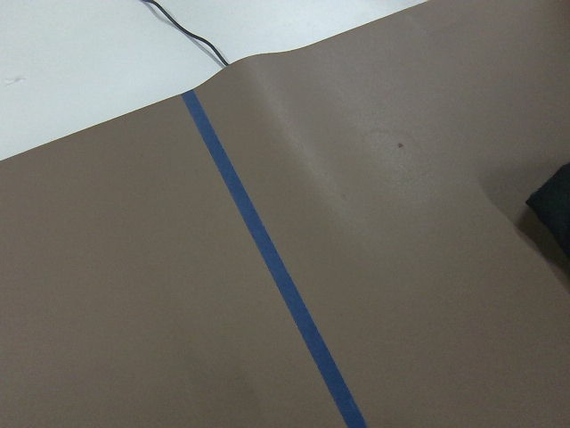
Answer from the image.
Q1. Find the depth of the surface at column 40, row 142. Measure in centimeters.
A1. Estimated at 42.6 centimeters.

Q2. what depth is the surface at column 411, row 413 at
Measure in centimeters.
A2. Looks like 22.6 centimeters.

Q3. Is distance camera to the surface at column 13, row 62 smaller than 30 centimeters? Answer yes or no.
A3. No.

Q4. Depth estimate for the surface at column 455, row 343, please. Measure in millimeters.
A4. Maybe 241 millimeters.

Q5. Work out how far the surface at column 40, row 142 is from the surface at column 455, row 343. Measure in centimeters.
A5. approx 42.5 centimeters

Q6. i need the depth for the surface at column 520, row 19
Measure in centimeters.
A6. 35.2 centimeters from the camera.

